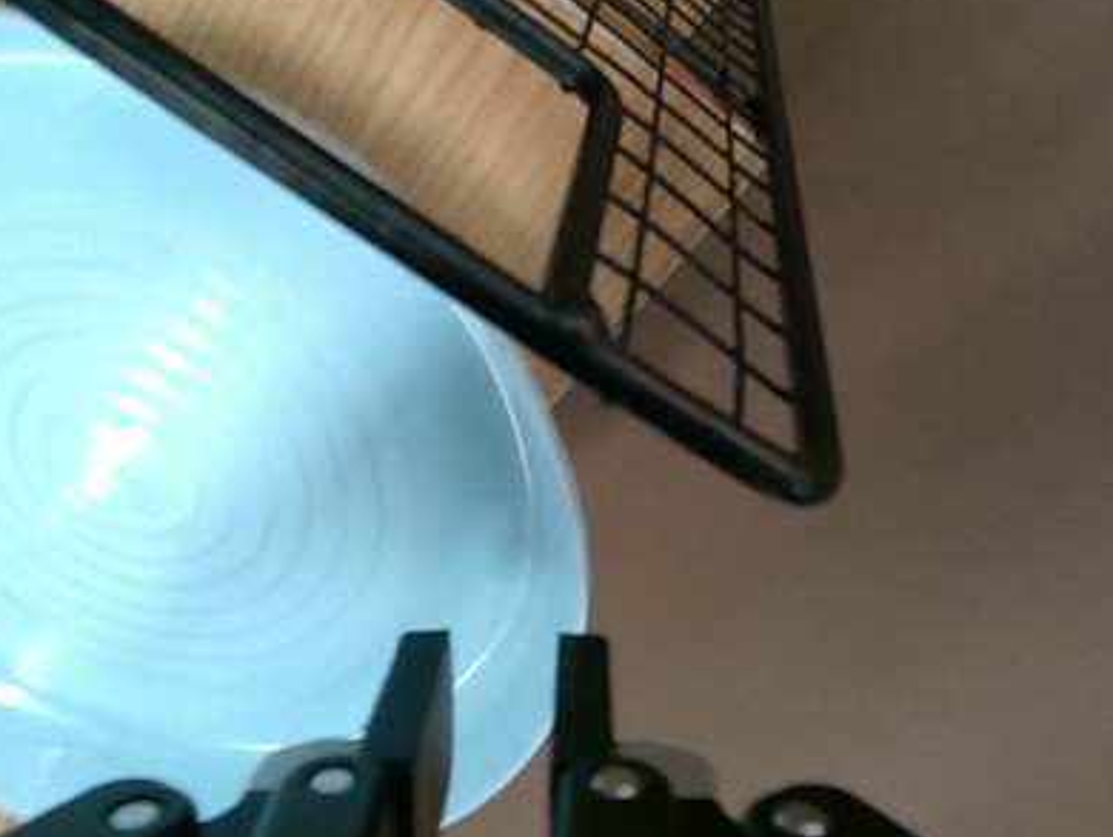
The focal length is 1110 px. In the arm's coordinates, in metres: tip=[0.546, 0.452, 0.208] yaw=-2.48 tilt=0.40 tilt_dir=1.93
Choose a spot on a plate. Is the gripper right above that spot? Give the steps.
Plate: pixel (78, 458)
Spot straight below the gripper: (535, 591)
Offset right in the picture ≈ -0.085 m
Offset up in the picture ≈ 0.013 m
Picture right, in the arm's axes = (cos(yaw), sin(yaw)) = (cos(-2.48), sin(-2.48)) = (-0.789, -0.614)
Picture up, in the arm's axes = (-sin(yaw), cos(yaw)) = (0.614, -0.789)
Move = offset right * picture right + offset up * picture up = -0.085 * (-0.789, -0.614) + 0.013 * (0.614, -0.789) = (0.075, 0.042) m
Target = tip + move = (0.546, 0.452) + (0.075, 0.042) = (0.621, 0.494) m
Length of the move = sqrt(0.075^2 + 0.042^2) = 0.086 m
Lined up (within 0.02 m)? 0.086 >= 0.02, so no
